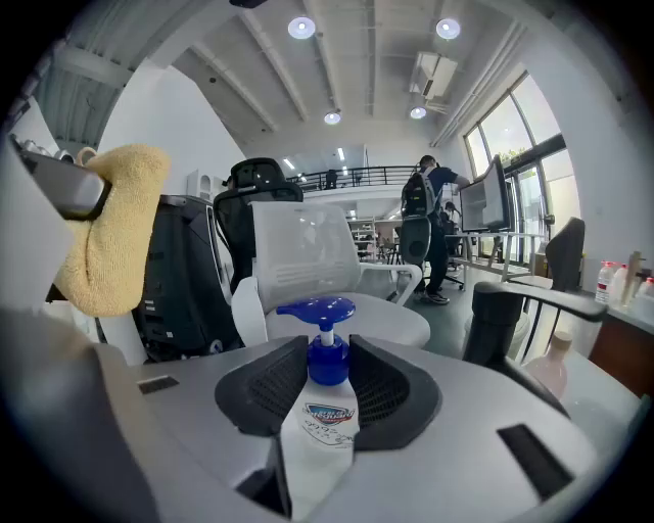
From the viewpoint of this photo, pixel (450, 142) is 152.4 in away.
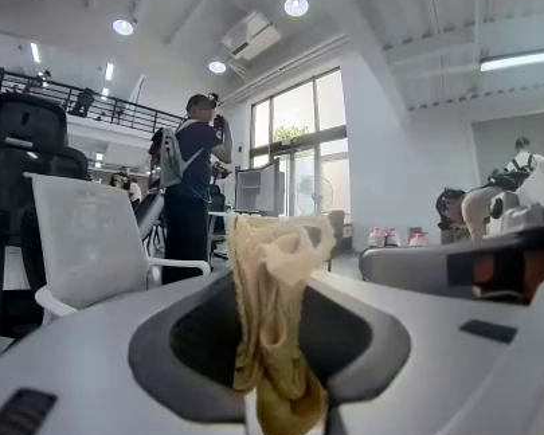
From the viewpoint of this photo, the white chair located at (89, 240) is 22.0 in away.
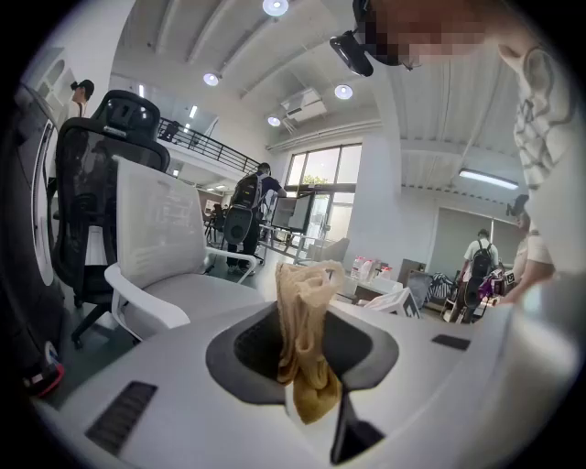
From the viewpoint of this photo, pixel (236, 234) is 59.9 in away.
